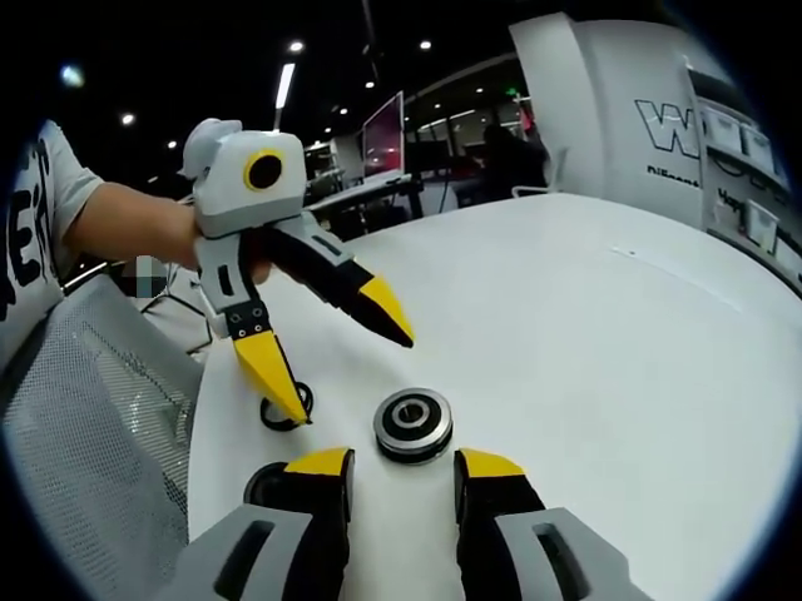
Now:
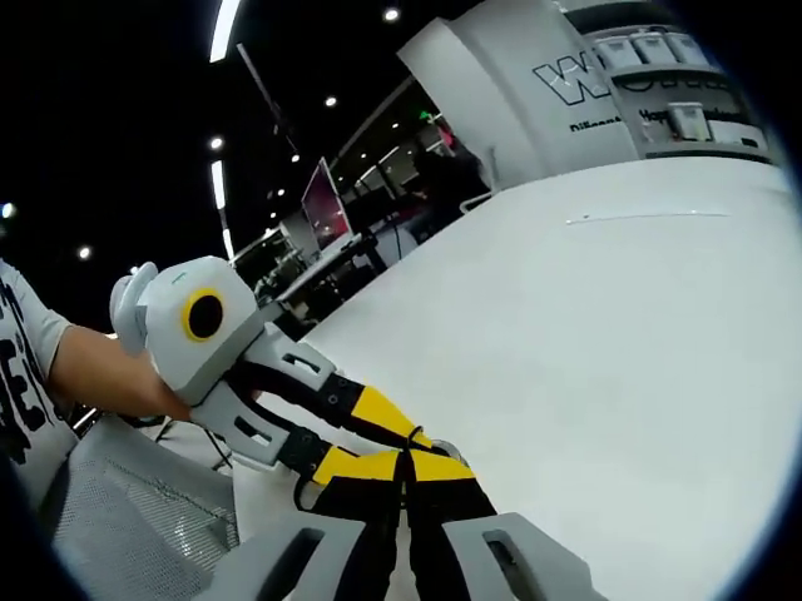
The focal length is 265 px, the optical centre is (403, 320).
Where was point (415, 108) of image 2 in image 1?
[506, 82]
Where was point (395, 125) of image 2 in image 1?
[479, 90]
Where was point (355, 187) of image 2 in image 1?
[418, 131]
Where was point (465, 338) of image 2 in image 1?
[483, 309]
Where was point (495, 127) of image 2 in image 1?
[576, 132]
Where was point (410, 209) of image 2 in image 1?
[464, 172]
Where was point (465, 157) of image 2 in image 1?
[536, 146]
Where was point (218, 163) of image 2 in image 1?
[291, 65]
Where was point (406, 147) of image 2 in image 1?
[482, 114]
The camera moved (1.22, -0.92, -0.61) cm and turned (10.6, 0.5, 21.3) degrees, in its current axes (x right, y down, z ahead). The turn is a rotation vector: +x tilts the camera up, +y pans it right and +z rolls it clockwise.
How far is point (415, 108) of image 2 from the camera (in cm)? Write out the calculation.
In image 1: (506, 82)
Lens distortion: too large to triangulate
Depth ≈ 271.5 cm
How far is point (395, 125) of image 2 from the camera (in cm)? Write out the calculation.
In image 1: (479, 90)
Lens distortion: too large to triangulate
Depth ≈ 305.4 cm
